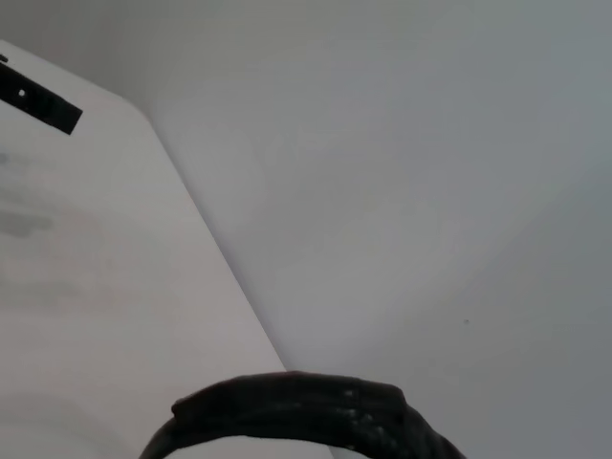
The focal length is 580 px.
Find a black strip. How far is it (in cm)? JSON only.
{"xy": [38, 102], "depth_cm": 35.0}
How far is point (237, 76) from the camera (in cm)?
65.8
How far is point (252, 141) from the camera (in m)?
0.628
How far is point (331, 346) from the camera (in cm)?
52.5
